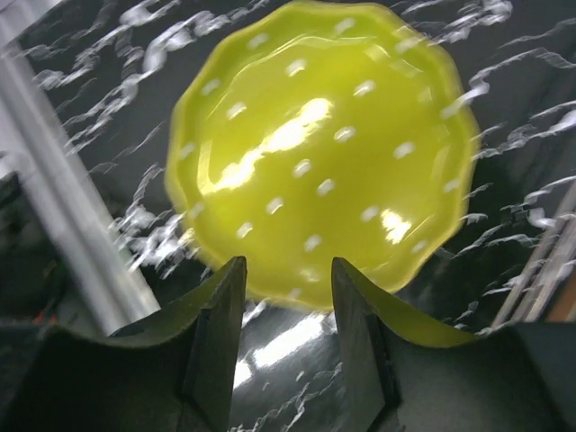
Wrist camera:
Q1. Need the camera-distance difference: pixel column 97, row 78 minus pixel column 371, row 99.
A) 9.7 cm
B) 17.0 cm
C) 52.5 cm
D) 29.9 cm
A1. A

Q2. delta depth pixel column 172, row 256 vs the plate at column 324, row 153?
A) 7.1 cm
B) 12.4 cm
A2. A

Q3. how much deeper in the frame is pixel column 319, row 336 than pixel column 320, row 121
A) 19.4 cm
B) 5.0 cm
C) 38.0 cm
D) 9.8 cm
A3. B

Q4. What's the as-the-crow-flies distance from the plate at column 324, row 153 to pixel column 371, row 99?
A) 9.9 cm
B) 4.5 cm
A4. B

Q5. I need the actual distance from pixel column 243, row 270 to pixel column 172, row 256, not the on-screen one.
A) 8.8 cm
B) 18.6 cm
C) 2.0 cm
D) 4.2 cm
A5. B

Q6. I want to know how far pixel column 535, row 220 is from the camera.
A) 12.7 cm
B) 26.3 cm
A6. B

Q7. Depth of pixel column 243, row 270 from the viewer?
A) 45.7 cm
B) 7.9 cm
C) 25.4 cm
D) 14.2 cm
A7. D

